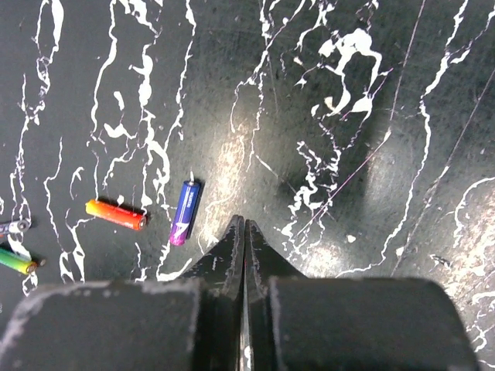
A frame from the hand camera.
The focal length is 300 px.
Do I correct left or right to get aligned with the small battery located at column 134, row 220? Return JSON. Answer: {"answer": "left"}
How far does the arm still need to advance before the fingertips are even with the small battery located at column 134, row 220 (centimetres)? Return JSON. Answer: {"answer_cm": 3.3}
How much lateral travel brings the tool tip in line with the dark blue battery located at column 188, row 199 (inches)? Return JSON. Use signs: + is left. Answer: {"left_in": 1.4}
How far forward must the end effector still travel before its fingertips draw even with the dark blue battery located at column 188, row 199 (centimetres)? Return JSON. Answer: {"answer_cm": 3.4}
